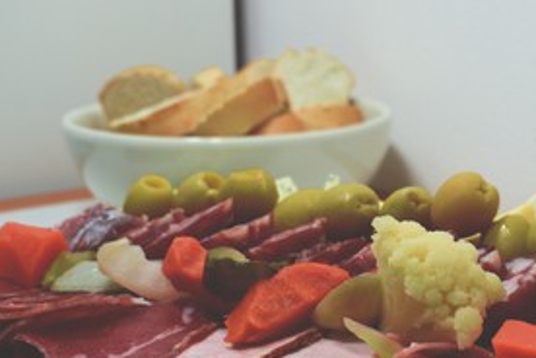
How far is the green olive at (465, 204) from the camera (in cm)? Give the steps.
Edges: (431, 204), (499, 204)
True size ~ 2.6 cm
Size in the image = 499 - 431 = 68 px
Focal length ~ 1650 px
Depth = focal length * true size / size in the image = 1650 * 2.6 / 68 = 63.1 cm
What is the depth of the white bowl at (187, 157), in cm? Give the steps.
Edges: (69, 153), (389, 147)
True size ~ 16.5 cm
Size in the image = sqrt((389 - 69)**2 + (153 - 147)**2) = 320 px
Depth = focal length * true size / size in the image = 1650 * 16.5 / 320 = 85.1 cm
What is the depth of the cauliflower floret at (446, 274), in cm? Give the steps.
Edges: (381, 285), (503, 285)
True size ~ 4.3 cm
Size in the image = 503 - 381 = 122 px
Depth = focal length * true size / size in the image = 1650 * 4.3 / 122 = 58.2 cm
